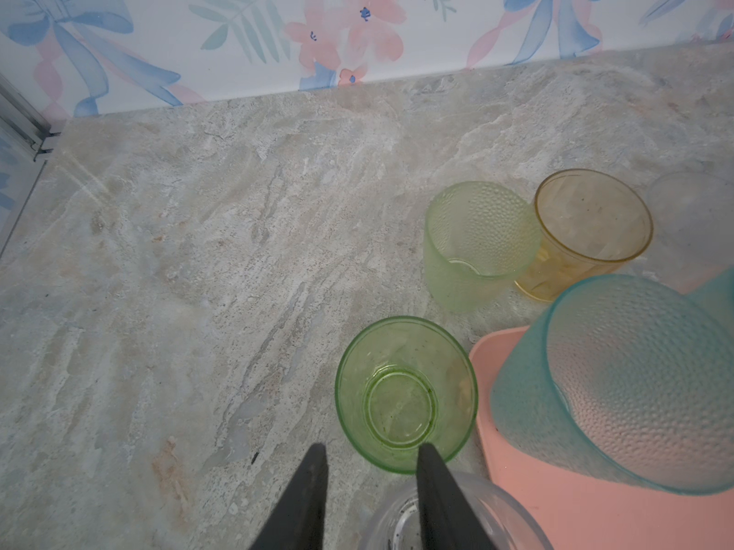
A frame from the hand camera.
quick check: point column 569, row 439 or point column 526, row 20 closer to cam?
A) point column 569, row 439
B) point column 526, row 20
=> A
In terms of distance to the camera, which is greater: point column 275, row 195 or point column 543, row 33?
A) point column 543, row 33
B) point column 275, row 195
=> A
Give me the range from the camera to point column 379, row 379.
A) 40.7 centimetres
B) 23.2 centimetres
C) 7.6 centimetres
D) 13.3 centimetres
=> B
Would you say point column 67, row 60 sits under 60 centimetres away from the camera?
A) No
B) Yes
=> B
If I'm looking through this camera, how far away is point column 636, row 87?
A) 38.0 centimetres
B) 101.6 centimetres
C) 166.2 centimetres
D) 62.1 centimetres
=> A
